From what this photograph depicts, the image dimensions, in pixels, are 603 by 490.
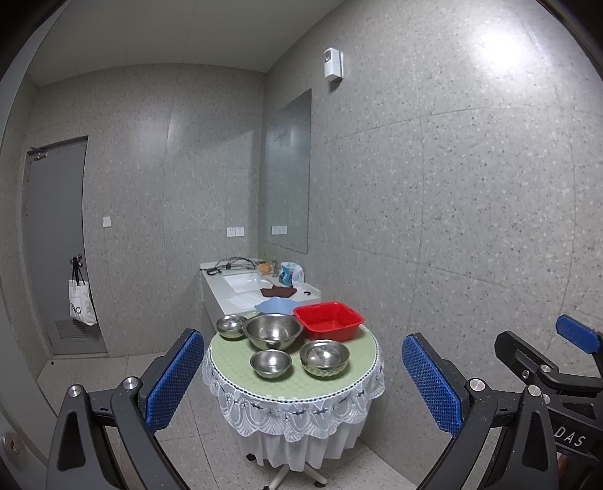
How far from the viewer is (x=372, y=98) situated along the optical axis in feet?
3.158

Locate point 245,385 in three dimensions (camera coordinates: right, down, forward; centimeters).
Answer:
(-15.3, 37.6, 54.6)

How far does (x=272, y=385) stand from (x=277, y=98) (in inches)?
86.09

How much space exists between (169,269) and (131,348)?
959 mm

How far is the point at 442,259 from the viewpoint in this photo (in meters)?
0.751

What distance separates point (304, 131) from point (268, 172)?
676mm

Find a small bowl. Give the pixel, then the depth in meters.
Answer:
(231, 326), 0.800 meters

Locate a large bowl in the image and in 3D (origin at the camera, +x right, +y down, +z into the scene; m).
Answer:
[273,331], at (-0.099, 0.304, 0.795)

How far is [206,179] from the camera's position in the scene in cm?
203.5

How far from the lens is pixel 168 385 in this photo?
0.072m

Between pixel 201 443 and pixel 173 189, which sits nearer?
pixel 201 443

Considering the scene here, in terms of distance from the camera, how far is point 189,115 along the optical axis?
6.037ft

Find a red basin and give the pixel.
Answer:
[328,320]

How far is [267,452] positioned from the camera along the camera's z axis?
22.30 inches

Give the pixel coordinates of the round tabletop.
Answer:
(349, 381)

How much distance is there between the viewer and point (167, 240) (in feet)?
6.290

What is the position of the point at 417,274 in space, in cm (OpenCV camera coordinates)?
(45.8, 11.2, 85.4)

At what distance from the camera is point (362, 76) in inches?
38.92

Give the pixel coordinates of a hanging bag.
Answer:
(82, 307)

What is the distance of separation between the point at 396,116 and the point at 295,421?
117.0 centimetres

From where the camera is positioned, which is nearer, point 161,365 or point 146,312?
point 161,365

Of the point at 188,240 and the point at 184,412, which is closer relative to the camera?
the point at 184,412

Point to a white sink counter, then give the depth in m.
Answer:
[240, 284], 1.698 m
